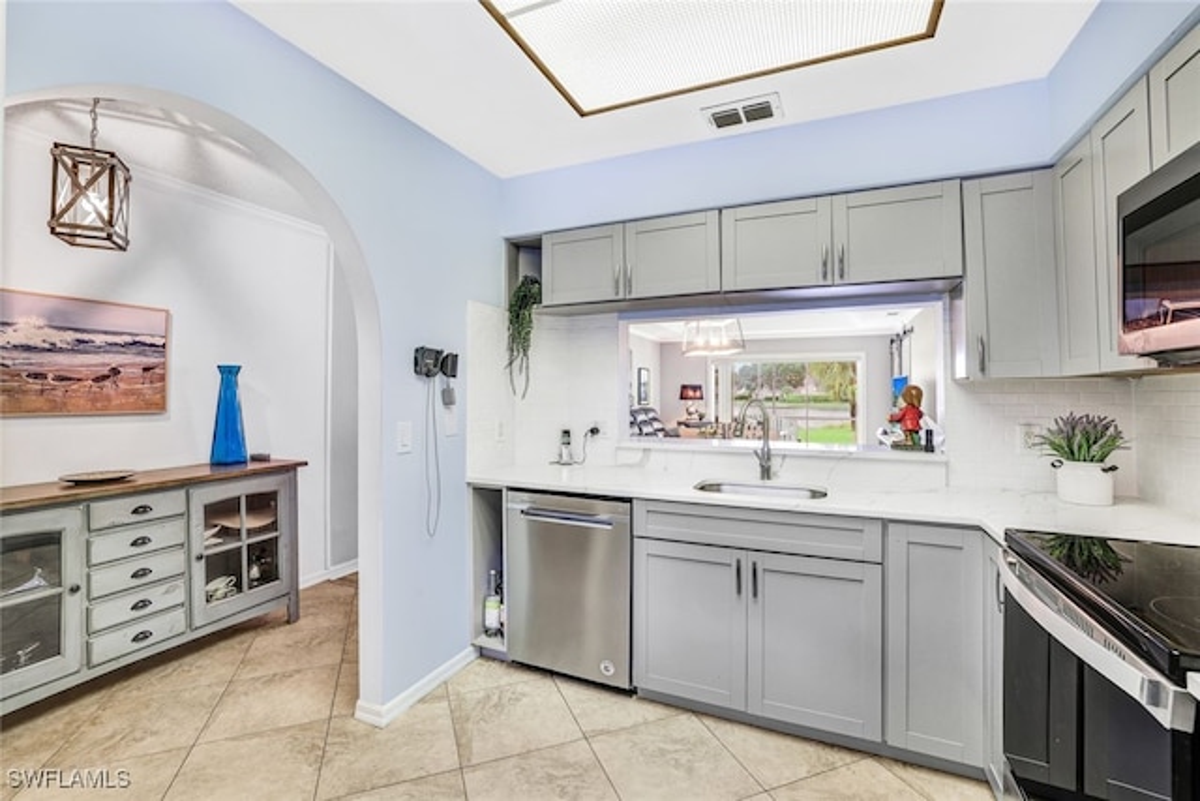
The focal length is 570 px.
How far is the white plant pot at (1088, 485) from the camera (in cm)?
211.7
